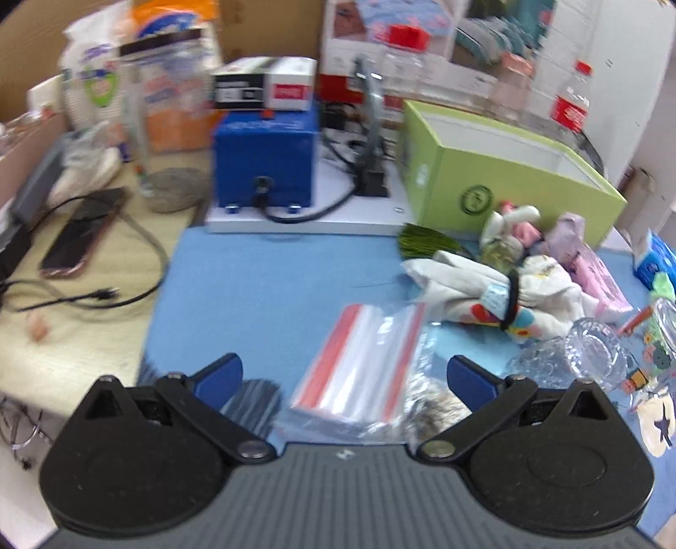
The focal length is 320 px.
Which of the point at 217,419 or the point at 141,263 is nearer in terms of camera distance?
the point at 217,419

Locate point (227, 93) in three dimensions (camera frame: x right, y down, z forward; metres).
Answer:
(-0.122, -0.191, 0.262)

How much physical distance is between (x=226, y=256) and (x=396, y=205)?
0.183 meters

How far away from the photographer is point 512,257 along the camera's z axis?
26.5cm

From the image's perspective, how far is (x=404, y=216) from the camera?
0.319 m

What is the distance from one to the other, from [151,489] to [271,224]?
0.272m

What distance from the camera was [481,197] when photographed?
0.283m

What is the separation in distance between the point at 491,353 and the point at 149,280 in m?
0.307

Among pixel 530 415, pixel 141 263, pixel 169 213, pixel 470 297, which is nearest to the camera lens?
pixel 530 415

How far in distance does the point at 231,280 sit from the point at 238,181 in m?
0.097

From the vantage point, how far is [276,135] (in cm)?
25.2

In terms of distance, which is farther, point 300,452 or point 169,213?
point 169,213

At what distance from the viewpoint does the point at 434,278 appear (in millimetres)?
243

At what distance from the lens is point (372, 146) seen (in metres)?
0.341

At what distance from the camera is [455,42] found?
0.397 m

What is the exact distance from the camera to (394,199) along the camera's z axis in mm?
340

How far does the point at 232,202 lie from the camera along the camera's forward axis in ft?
0.957

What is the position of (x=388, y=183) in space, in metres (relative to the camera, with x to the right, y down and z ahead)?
(0.048, -0.116, 0.363)

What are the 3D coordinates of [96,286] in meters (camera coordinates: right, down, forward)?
(-0.246, 0.005, 0.235)

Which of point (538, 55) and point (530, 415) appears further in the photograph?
point (538, 55)

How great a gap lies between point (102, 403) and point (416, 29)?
1.457 feet

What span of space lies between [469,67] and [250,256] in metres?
0.495

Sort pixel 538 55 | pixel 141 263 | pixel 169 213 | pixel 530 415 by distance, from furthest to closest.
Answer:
pixel 538 55
pixel 169 213
pixel 141 263
pixel 530 415
